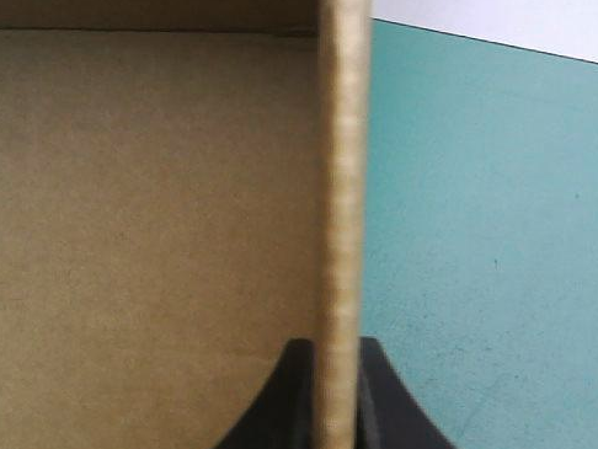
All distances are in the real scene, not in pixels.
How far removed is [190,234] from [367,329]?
30.3cm

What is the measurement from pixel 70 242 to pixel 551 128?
43.9 centimetres

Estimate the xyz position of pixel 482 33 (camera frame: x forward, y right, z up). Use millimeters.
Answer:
(537, 164, 170)

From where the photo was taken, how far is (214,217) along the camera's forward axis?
0.597ft

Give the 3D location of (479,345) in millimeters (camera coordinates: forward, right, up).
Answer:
(447, 134, -89)

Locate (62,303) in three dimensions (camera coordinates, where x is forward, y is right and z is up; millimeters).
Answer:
(191, -73, -24)

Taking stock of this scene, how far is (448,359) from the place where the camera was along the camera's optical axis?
1.459ft

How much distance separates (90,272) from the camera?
190mm

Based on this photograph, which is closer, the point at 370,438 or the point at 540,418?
the point at 370,438

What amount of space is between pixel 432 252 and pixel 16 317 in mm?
349

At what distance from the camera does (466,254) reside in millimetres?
479

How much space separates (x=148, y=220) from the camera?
0.186 m

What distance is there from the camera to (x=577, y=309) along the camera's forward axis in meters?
0.448

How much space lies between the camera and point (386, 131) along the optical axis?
53.8 centimetres

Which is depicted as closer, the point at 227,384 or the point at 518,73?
the point at 227,384

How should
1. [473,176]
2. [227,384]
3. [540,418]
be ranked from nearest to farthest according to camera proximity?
1. [227,384]
2. [540,418]
3. [473,176]

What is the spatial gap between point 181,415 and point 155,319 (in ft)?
0.097

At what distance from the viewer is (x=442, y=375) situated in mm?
440

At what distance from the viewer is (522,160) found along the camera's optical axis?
506 mm

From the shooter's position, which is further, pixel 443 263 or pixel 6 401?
pixel 443 263

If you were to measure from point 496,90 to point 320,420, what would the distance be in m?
0.505

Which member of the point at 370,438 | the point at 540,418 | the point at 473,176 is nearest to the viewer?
the point at 370,438

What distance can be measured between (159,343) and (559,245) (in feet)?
1.239
